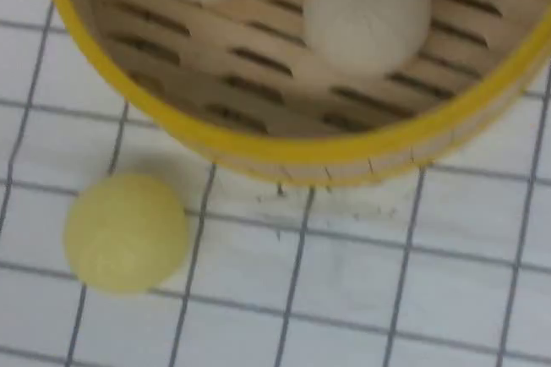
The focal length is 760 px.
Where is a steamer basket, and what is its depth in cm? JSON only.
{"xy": [214, 67], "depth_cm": 33.0}
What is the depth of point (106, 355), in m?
0.354
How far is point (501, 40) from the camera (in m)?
0.305
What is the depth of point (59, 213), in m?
0.366
